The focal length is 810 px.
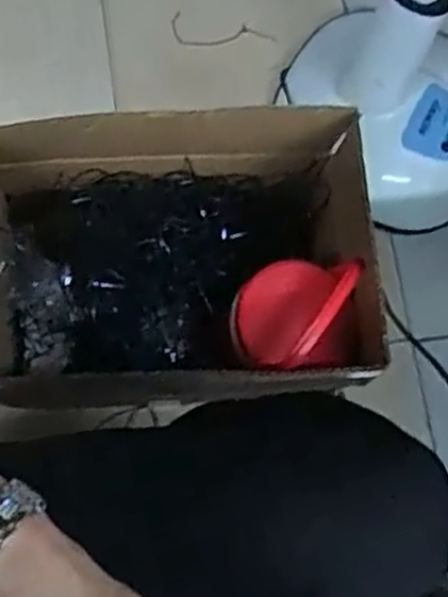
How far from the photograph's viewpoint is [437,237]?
49.51 inches

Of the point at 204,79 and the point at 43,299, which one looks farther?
the point at 204,79

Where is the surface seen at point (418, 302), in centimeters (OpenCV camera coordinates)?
(28.6, 0.4, 122.5)

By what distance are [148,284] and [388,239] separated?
0.380m

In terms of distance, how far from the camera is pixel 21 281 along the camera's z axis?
3.512 ft

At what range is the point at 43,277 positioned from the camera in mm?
1064

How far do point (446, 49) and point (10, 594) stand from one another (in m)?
1.082

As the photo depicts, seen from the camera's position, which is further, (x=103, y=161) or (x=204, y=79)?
(x=204, y=79)

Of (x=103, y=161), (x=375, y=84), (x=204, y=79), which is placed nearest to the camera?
(x=103, y=161)

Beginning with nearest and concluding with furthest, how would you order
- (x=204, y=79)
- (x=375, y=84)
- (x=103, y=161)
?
1. (x=103, y=161)
2. (x=375, y=84)
3. (x=204, y=79)

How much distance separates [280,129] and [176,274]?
0.844ft

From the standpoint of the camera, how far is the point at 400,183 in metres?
1.240

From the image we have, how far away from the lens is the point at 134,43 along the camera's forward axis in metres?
1.299

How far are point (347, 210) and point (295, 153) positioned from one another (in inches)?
3.91

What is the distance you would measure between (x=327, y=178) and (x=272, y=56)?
35.6cm

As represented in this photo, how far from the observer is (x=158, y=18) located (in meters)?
1.310

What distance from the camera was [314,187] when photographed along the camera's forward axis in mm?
1069

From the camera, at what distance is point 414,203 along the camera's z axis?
4.083 ft

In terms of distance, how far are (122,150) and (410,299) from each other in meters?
0.497

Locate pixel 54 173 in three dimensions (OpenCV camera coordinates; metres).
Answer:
(-0.223, -0.164, 1.043)

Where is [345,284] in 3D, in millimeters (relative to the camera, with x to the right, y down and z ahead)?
(133, -17, 911)

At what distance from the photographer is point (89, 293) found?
3.515 feet

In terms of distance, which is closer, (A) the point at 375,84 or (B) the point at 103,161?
(B) the point at 103,161
